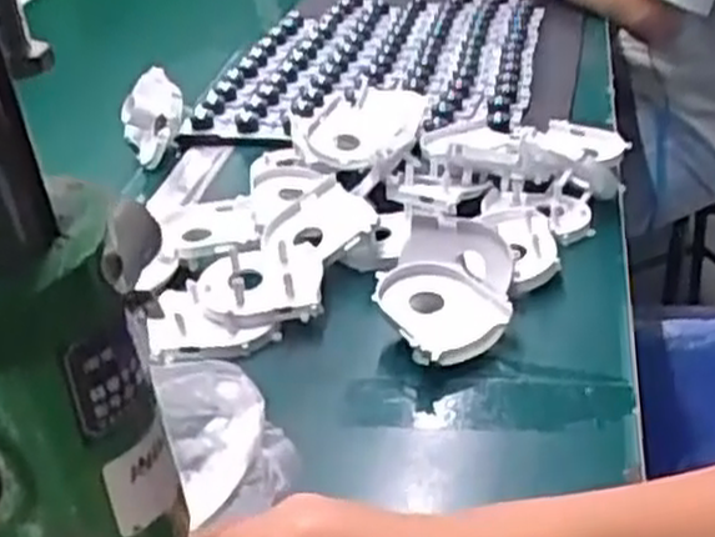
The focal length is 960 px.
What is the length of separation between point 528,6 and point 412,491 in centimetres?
70.0

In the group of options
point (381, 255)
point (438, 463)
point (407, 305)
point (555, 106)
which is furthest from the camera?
point (555, 106)

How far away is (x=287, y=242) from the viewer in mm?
667

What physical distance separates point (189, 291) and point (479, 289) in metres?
0.197

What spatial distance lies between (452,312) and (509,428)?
0.094 m

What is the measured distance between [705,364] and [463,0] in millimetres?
509

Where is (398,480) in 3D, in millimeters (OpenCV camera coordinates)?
(23, 115, 521)

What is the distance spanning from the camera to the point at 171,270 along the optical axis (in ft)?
2.332

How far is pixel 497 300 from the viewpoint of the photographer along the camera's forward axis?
608 millimetres

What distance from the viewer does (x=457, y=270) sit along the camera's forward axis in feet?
2.090

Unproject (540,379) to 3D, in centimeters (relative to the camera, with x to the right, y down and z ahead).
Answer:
(11.0, 6.6, 57.1)

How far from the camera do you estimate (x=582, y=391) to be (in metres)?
0.557

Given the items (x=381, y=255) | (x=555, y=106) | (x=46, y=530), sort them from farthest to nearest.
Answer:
1. (x=555, y=106)
2. (x=381, y=255)
3. (x=46, y=530)

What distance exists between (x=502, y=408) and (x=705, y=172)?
28.21 inches

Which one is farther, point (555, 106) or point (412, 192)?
point (555, 106)

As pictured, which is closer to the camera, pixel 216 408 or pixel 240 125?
pixel 216 408

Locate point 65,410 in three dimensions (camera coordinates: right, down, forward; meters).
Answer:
(-0.068, 0.033, 0.232)

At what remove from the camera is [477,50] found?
97.3 cm

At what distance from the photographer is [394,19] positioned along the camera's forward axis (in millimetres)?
1060

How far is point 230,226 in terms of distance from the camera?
725 mm

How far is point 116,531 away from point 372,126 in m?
0.567

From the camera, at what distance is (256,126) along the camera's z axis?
0.904 meters

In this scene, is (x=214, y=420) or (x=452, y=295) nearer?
(x=214, y=420)
